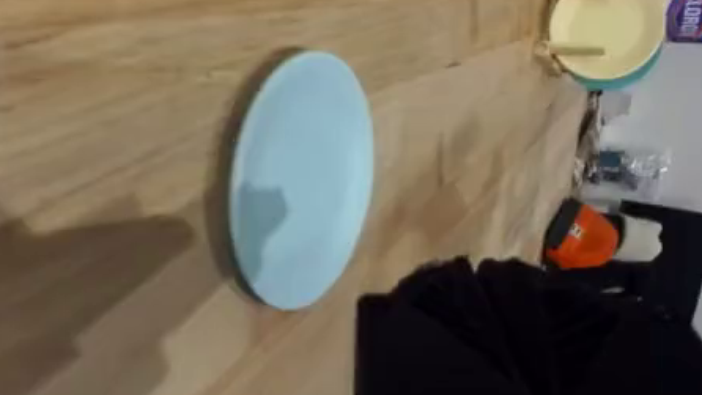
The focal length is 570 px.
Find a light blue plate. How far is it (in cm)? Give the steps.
Pixel: (301, 184)
Opposite edges: (301, 54), (301, 307)
Apparent size = 307 - 54 = 253 px
True size: about 11.3 cm
Distance from the camera = focal length * true size / apparent size = 570 * 11.3 / 253 = 25.5 cm
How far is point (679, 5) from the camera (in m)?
0.805
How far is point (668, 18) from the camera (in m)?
0.820
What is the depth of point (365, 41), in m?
0.295
